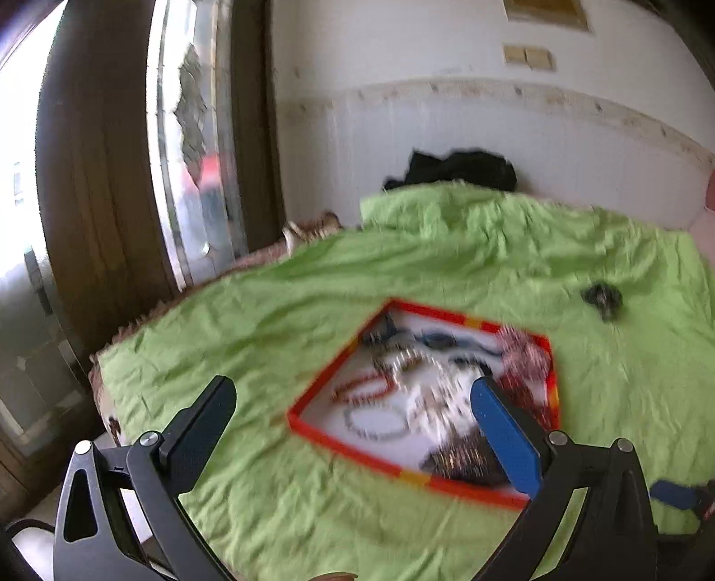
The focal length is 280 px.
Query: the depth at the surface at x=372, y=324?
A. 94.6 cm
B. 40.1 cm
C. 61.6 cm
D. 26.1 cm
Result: B
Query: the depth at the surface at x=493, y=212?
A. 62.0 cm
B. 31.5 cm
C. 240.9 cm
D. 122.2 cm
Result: A
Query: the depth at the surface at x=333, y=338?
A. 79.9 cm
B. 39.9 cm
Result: B
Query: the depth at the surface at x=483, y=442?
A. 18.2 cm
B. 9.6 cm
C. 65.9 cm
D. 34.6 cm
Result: A
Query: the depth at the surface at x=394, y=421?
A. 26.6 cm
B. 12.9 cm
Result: A
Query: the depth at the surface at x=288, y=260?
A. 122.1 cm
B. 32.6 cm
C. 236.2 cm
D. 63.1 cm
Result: D
